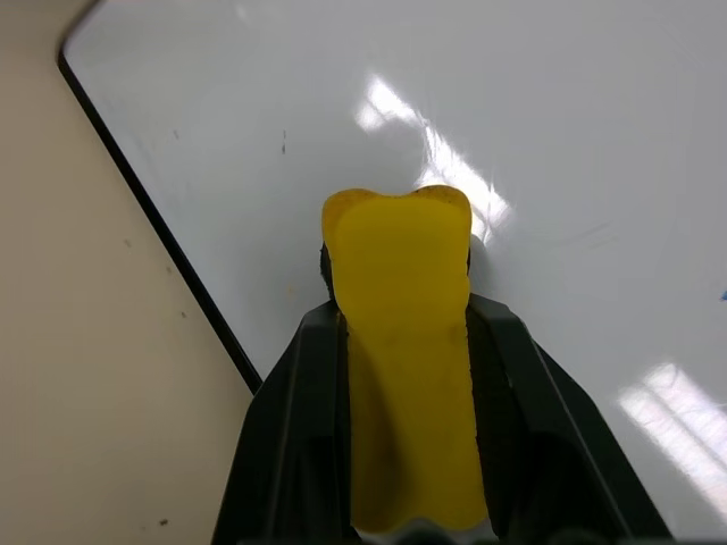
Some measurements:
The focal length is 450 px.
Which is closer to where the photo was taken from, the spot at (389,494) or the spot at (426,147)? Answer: the spot at (389,494)
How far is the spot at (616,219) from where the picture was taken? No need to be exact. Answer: 114 mm
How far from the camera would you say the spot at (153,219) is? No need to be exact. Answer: 152 mm
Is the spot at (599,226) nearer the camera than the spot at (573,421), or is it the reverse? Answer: the spot at (573,421)
